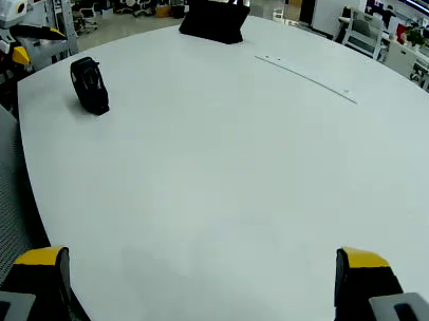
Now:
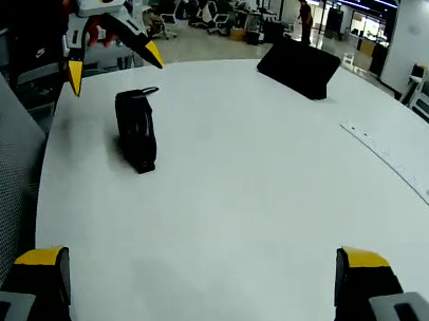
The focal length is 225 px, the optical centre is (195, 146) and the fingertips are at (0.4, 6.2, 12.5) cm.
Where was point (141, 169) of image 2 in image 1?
[98, 113]
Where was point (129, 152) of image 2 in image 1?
[87, 102]
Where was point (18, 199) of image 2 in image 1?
[7, 176]
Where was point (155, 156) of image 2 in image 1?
[108, 101]
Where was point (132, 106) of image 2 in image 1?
[84, 66]
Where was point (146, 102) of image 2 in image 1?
[94, 64]
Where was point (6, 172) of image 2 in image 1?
out of view
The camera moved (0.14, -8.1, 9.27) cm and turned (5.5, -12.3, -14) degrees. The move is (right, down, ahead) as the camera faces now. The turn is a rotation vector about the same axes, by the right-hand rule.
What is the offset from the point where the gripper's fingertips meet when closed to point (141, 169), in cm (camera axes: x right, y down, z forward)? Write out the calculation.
Match in image 1: (98, 113)
Lens distortion: too large to triangulate
Estimated depth: about 29.0 cm
Right of the camera: about -7.2 cm
Down from the camera: about 3.1 cm
Offset = (right, down, depth) - fingertips = (-7.2, 3.1, 29.0) - (0.4, 6.2, 12.5) = (-7.6, -3.1, 16.5) cm
Between the fingers? no
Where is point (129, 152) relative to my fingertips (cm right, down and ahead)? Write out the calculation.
Match in image 1: (87, 102)
Lens distortion: too large to triangulate
Estimated depth: about 29.5 cm
Right of the camera: about -8.9 cm
Down from the camera: about 0.8 cm
Offset = (right, down, depth) - fingertips = (-8.9, 0.8, 29.5) - (0.4, 6.2, 12.5) = (-9.3, -5.4, 17.0) cm
Between the fingers? no
